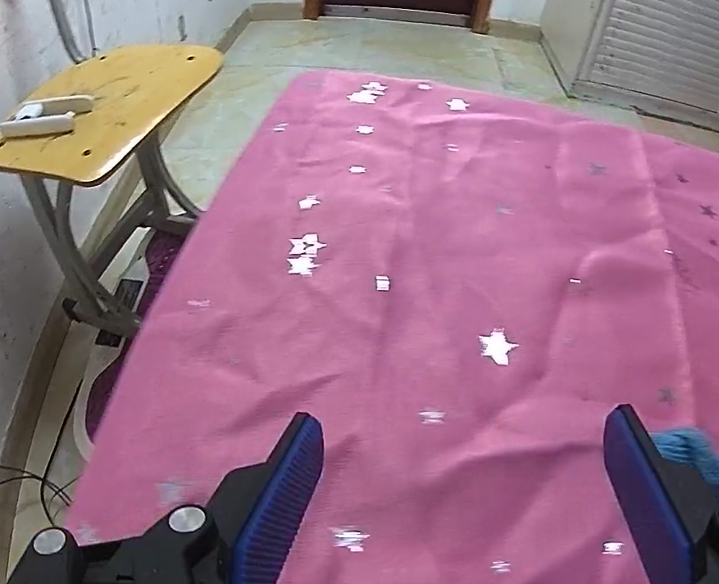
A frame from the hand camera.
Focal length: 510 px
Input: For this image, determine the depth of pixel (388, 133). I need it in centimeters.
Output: Roughly 26.6 centimeters.
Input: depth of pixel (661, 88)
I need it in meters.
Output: Its depth is about 1.689 meters.
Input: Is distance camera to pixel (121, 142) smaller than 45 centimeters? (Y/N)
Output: N.
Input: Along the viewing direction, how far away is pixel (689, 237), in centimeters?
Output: Depth: 22.4 centimeters.
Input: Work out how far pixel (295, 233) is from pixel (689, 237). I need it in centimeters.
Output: Roughly 20.1 centimeters.
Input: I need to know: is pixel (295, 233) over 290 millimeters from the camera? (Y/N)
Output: N.
